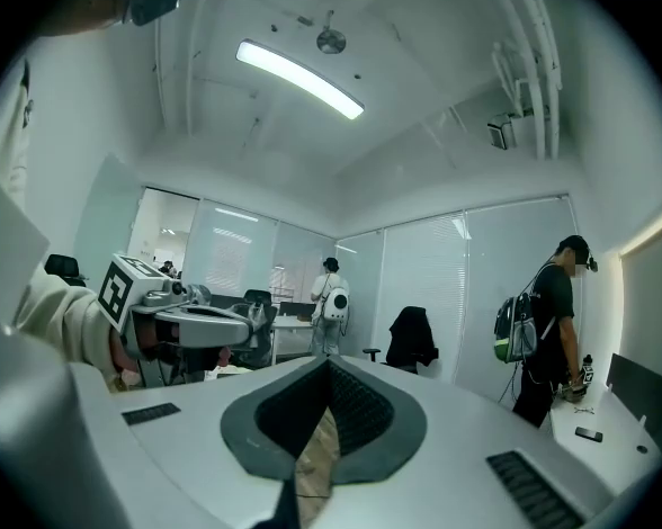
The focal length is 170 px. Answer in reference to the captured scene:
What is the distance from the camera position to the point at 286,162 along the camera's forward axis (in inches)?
117.60

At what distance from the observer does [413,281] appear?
2.035 metres

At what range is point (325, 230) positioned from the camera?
11.122ft

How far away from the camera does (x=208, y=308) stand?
19.8 cm

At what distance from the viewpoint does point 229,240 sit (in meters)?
2.368

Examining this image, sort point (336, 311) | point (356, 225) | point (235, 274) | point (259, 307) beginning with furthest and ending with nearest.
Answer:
point (356, 225) > point (235, 274) > point (336, 311) > point (259, 307)

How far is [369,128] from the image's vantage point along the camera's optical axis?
2.377m

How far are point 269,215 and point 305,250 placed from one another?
0.893 metres

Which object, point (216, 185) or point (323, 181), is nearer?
point (216, 185)

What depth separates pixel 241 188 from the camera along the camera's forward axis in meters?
2.503

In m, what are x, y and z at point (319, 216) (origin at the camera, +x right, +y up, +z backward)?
(-0.234, 0.956, -3.328)

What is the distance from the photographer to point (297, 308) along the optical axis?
2883 mm

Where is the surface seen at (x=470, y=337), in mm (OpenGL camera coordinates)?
(1417, -718, -1352)

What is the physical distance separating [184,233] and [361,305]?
293.7cm

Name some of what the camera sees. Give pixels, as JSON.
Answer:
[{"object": "backpack", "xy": [516, 330]}]

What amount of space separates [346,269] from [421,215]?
5.191ft

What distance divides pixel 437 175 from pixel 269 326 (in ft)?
9.912

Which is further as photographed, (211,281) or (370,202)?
(370,202)
